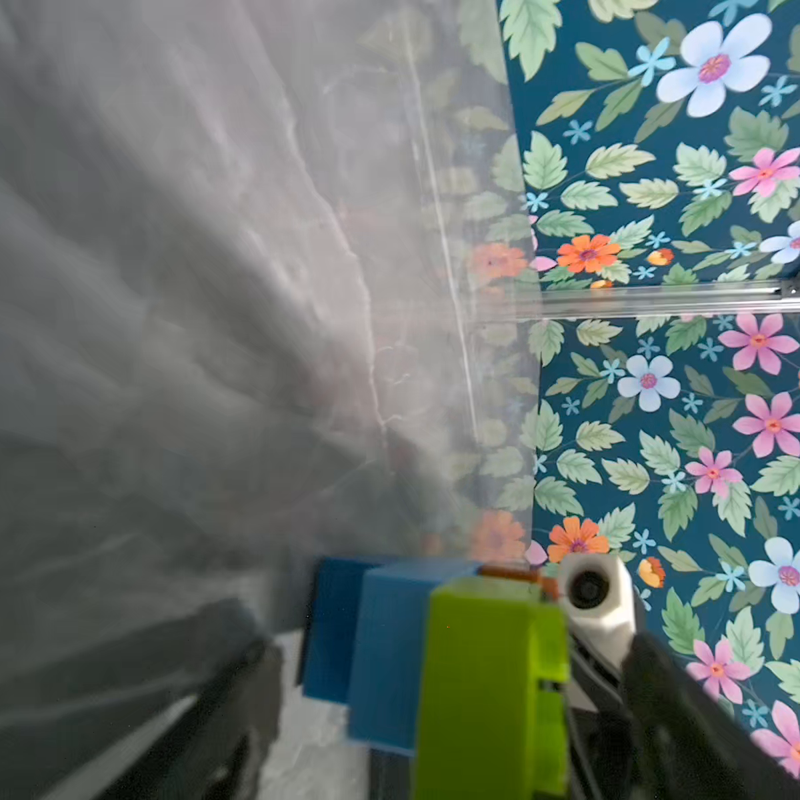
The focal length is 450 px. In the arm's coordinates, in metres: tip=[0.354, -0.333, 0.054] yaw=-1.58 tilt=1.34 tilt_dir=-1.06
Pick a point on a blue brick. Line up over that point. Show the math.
Blue brick: pixel (390, 657)
Spot straight below the gripper: (336, 639)
Gap right in the picture ~ -0.007 m (as if seen from straight overhead; perspective puts the point's pixel right of the landing spot)
Gap up in the picture ~ 0.001 m
Picture right, in the arm's axes = (cos(yaw), sin(yaw)) = (cos(-1.58), sin(-1.58)) = (-0.009, -1.000)
Picture up, in the arm's axes = (-sin(yaw), cos(yaw)) = (1.000, -0.009)
Move = gap right * picture right + gap up * picture up = -0.007 * (-0.009, -1.000) + 0.001 * (1.000, -0.009) = (0.001, 0.007) m
Target = tip + move = (0.354, -0.333) + (0.001, 0.007) = (0.355, -0.326) m
Length of the move = sqrt(0.001**2 + 0.007**2) = 0.007 m
Lined up before moving (within 0.02 m)? 0.007 < 0.02, so yes
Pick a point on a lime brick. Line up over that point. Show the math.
Lime brick: pixel (487, 686)
Spot straight below the gripper: (336, 639)
Gap right in the picture ~ -0.024 m (as if seen from straight overhead; perspective puts the point's pixel right of the landing spot)
Gap up in the picture ~ 0.009 m (as if seen from straight overhead; perspective puts the point's pixel below the landing spot)
Picture right, in the arm's axes = (cos(yaw), sin(yaw)) = (cos(-1.58), sin(-1.58)) = (-0.009, -1.000)
Picture up, in the arm's axes = (-sin(yaw), cos(yaw)) = (1.000, -0.009)
Move = gap right * picture right + gap up * picture up = -0.024 * (-0.009, -1.000) + 0.009 * (1.000, -0.009) = (0.009, 0.024) m
Target = tip + move = (0.354, -0.333) + (0.009, 0.024) = (0.363, -0.309) m
Length of the move = sqrt(0.009**2 + 0.024**2) = 0.026 m
Lined up before moving (within 0.02 m)? 0.026 >= 0.02, so no
